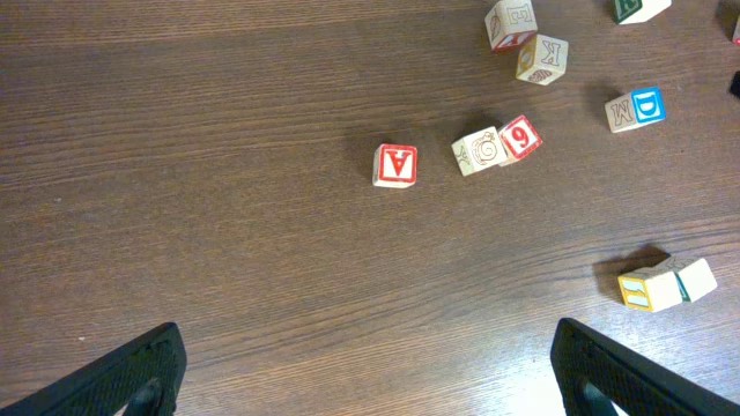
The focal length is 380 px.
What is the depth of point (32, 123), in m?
0.286
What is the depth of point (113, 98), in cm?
29.6
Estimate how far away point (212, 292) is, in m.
0.297
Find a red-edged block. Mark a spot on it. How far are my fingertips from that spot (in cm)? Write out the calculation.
Where the fingertips would meet: pixel (367, 341), depth ≈ 9.5 cm
Red-edged block: pixel (394, 166), depth ≈ 29.5 cm
Ahead = object depth - fingertip depth = 29.5 - 9.5 = 20.0 cm
Right of the fingertips ≈ 2.0 cm
Down from the fingertips ≈ -6.7 cm
Total distance = √(ahead² + right² + down²) = √(20.0² + 2.0² + (-6.7)²) = 21.2 cm
